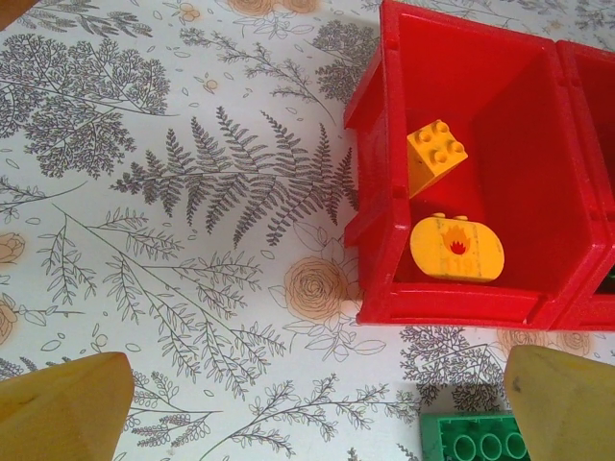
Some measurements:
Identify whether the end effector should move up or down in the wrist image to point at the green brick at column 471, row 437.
down
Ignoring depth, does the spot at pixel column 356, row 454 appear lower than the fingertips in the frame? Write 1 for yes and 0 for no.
1
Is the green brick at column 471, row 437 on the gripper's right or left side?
right
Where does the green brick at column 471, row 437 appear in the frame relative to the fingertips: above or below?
below
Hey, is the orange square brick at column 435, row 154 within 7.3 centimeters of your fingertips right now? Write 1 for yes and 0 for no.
0
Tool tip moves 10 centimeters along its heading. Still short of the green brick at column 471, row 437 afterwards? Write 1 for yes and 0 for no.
0
